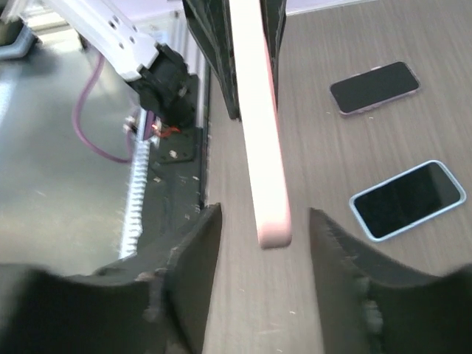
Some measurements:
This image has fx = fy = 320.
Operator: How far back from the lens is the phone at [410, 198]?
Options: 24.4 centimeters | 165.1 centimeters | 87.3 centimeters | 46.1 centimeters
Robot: 46.1 centimeters
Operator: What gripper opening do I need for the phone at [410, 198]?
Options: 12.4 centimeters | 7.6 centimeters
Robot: 7.6 centimeters
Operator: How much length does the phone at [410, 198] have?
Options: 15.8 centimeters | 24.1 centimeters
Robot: 15.8 centimeters
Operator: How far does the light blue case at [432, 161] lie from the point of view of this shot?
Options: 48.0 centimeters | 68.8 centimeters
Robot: 48.0 centimeters
